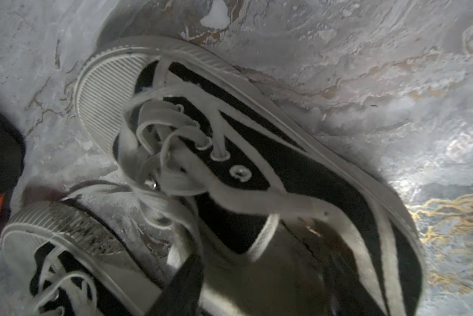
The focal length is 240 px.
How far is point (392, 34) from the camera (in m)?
0.147
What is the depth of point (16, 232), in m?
0.205
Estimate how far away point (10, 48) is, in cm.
21.2
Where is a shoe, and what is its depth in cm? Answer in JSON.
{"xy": [92, 291], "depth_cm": 18.3}
